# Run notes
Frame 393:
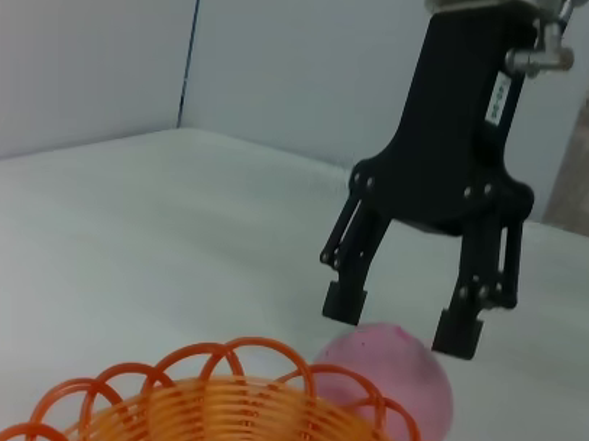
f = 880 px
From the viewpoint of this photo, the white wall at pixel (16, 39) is sixty-four centimetres away.
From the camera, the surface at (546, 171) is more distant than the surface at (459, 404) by thirty-six centimetres.
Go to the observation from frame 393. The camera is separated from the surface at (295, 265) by fifty-nine centimetres.
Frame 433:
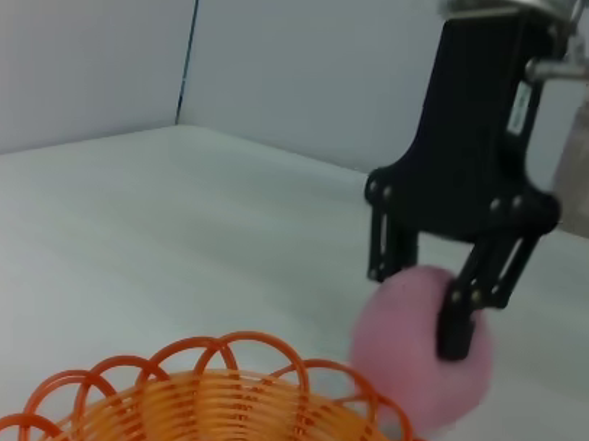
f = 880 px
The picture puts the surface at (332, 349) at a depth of forty-eight centimetres.
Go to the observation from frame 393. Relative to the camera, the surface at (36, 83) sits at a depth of sixty-eight centimetres.
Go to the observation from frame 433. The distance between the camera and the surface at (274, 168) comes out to eighty-three centimetres.
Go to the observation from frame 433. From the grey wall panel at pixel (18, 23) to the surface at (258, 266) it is twenty-six centimetres.
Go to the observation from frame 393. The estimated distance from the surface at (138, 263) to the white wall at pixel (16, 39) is twenty-one centimetres.
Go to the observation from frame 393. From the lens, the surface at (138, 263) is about fifty-four centimetres away.
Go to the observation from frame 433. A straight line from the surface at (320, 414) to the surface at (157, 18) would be fifty-six centimetres long.
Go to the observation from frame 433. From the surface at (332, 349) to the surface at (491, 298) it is fifteen centimetres.
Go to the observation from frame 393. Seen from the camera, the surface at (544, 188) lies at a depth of eighty-one centimetres.
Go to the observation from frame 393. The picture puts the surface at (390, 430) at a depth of thirty-two centimetres.
